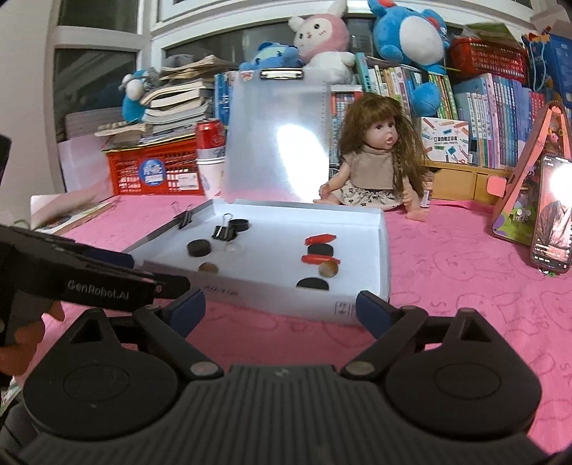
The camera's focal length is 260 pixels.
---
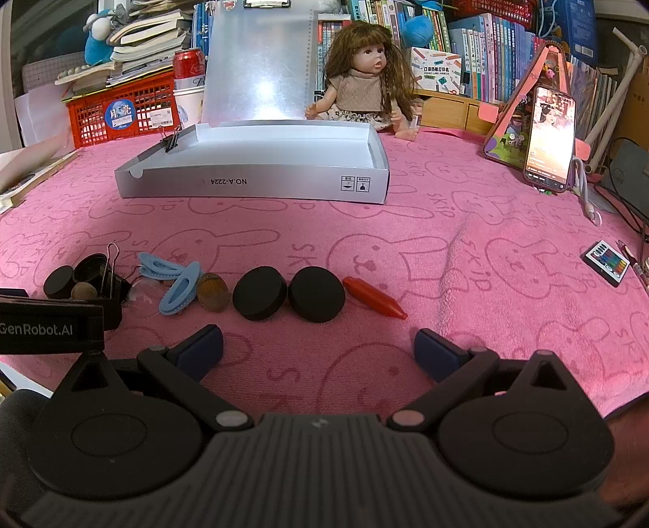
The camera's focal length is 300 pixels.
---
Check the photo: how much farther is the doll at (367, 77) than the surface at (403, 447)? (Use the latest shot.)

Just about 44.4 centimetres.

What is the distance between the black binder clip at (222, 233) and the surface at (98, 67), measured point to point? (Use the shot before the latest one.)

I'd say 77.4 centimetres.

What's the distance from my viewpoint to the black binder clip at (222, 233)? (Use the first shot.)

Roughly 38.7 centimetres.

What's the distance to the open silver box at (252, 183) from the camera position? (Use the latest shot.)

Depth: 27.9 centimetres.

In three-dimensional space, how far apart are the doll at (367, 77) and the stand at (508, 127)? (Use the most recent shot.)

Roughly 27.5 centimetres in a straight line.

